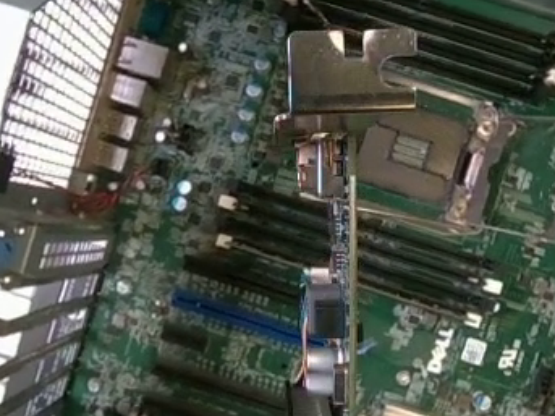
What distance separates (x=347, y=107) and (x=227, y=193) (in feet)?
0.76

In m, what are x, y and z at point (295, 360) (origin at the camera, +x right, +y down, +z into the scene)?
(0.010, 0.085, 0.352)

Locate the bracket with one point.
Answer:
(351,75)

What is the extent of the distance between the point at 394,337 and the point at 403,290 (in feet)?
0.09

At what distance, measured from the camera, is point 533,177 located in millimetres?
349

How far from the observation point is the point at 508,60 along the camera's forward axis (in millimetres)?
351

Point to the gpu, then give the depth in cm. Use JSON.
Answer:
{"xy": [332, 343], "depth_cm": 14.7}

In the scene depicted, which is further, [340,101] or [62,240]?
[62,240]

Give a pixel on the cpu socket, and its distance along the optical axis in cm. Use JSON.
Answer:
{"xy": [426, 154], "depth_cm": 35.1}

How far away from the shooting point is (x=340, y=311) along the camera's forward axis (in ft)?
0.47

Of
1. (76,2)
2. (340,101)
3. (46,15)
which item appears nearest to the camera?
(340,101)

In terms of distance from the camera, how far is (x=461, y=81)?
13.84 inches

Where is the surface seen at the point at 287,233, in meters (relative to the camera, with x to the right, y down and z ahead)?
(0.005, 0.015, 0.352)

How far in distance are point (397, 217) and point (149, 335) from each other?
0.15 meters

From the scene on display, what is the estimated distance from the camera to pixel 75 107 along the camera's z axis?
30.5 centimetres

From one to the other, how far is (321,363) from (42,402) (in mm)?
228

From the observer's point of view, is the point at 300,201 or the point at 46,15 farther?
the point at 300,201

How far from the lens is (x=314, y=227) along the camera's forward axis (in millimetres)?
351

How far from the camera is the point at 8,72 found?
0.692 ft

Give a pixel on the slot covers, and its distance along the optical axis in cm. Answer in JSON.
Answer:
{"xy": [54, 343], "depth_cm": 31.5}

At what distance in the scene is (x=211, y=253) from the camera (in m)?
0.36
